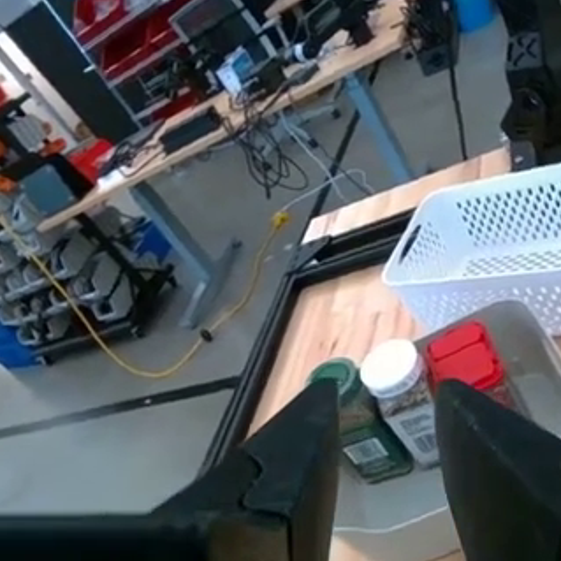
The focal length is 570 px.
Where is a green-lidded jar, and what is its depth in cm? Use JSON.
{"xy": [375, 452], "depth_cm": 44.7}
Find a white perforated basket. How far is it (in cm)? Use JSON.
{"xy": [516, 234], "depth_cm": 59.6}
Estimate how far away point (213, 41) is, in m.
3.628
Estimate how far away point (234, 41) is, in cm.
362.6
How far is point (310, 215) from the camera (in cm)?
307.1
